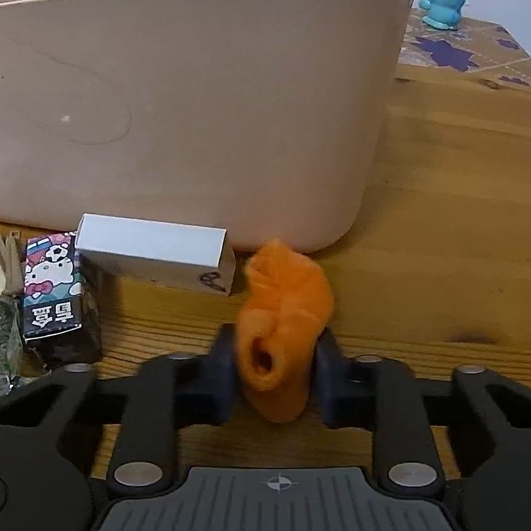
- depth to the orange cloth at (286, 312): 13.5 cm
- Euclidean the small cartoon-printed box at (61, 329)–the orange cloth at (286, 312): 7.8 cm
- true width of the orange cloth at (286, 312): 2.3 cm
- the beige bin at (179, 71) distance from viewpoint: 13.2 cm
